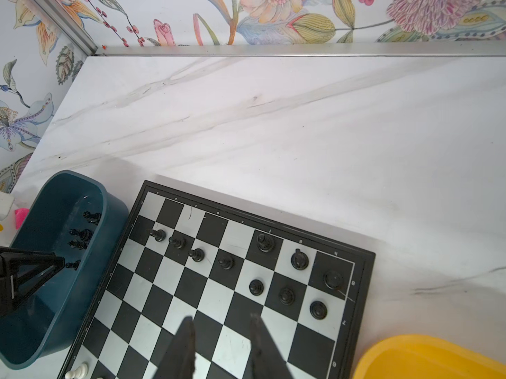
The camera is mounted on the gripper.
- In camera terms, the target is the yellow oblong plastic bin at (416,375): what left/right, up/down and forward/back move should the black chessmen at (298,260) make to get there? In cm, please.
- 9.5 cm to the right / 8.8 cm down / 2.2 cm back
- In the photo, is the black chessmen at (298,260) further right or further left than the board at (157,287)?
- right
- Imagine someone sliding the teal bin at (33,329) over to the yellow oblong plastic bin at (416,375). Right or left, in the image?
- right
- How does the yellow oblong plastic bin at (416,375) compare with the teal bin at (33,329) in distance from the camera? Answer closer or farther.
- closer
- can you tell me if the board at (157,287) is down or up from the yellow oblong plastic bin at (416,375) in the picture?
- up
- When the board at (157,287) is the comparison point, does the yellow oblong plastic bin at (416,375) sit farther from the camera or closer to it?
- closer
- Judging by the image, which way, down or up, should the teal bin at (33,329) go to reach the black chessmen at (298,260)?
- up
